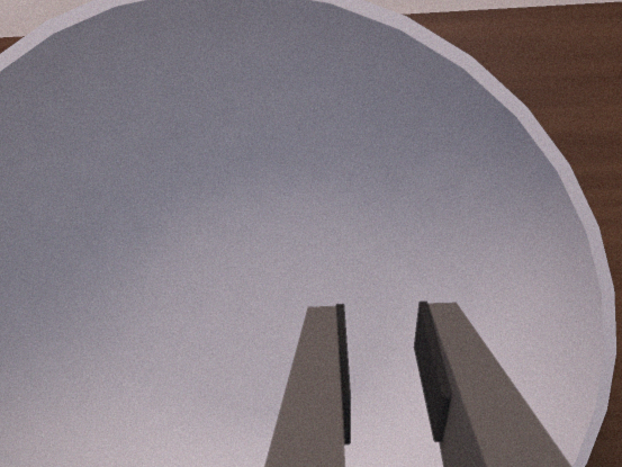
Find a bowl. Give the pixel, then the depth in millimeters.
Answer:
(208, 230), 160 millimeters

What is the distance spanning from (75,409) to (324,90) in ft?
0.44

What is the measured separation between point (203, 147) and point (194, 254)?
36 millimetres

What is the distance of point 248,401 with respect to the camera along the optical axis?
0.18 meters

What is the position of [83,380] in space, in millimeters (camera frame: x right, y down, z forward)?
(-77, 50, 172)

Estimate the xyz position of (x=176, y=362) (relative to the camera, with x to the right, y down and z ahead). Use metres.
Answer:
(-0.047, 0.045, 0.175)

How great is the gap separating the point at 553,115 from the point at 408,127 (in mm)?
48

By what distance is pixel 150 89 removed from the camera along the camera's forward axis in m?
0.13

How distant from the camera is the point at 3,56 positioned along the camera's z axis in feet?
0.38

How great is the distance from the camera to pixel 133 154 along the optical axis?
149mm

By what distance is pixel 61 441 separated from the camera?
16.8 centimetres

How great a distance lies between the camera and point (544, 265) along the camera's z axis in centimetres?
13.0

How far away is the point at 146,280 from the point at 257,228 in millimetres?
42

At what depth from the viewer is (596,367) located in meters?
0.12

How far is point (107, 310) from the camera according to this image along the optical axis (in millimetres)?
170
